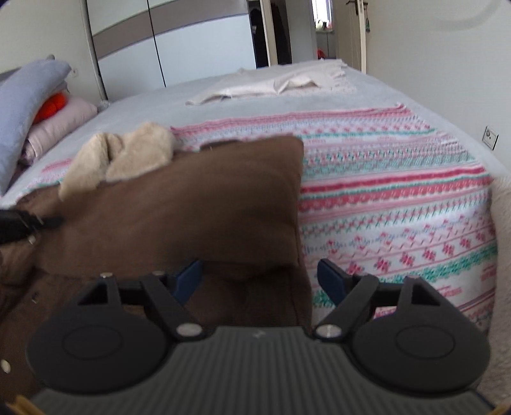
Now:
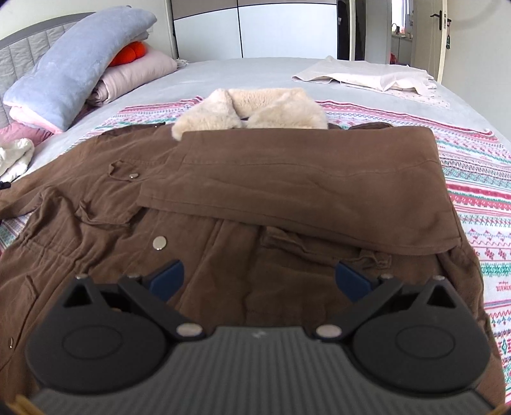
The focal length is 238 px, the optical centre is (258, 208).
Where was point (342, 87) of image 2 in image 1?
[232, 102]
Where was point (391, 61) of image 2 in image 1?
[320, 58]
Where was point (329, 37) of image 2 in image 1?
[246, 48]
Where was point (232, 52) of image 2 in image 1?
[154, 82]
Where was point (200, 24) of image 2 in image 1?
[122, 59]
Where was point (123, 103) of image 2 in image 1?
[47, 159]
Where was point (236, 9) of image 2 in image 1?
[153, 38]
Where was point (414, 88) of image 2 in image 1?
[312, 82]
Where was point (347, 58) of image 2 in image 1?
[266, 64]
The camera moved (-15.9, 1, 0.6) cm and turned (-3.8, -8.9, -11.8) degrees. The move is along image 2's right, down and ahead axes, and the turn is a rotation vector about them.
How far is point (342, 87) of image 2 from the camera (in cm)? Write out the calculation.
Same point in image 1: (232, 102)
Lens distortion: too large to triangulate
Depth ≈ 60.7 cm
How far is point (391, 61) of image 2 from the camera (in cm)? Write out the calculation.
Same point in image 1: (320, 58)
Lens distortion: too large to triangulate
Depth ≈ 278.4 cm
